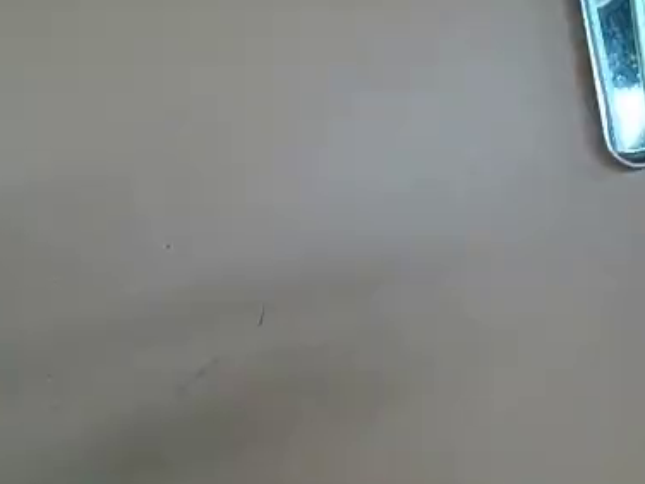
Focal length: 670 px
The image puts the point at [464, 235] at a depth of 0.546 m.
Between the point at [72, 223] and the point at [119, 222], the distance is 0.039 m.
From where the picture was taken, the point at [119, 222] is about 0.564 m away.
